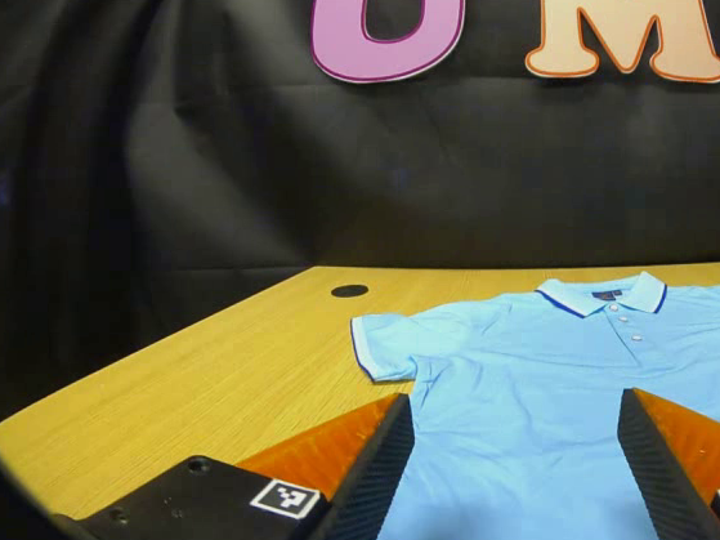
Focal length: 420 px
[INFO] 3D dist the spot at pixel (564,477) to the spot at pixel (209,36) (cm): 91.3
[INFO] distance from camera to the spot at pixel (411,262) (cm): 67.9
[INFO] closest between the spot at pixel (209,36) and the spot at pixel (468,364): spot at pixel (468,364)
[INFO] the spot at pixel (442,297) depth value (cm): 52.5
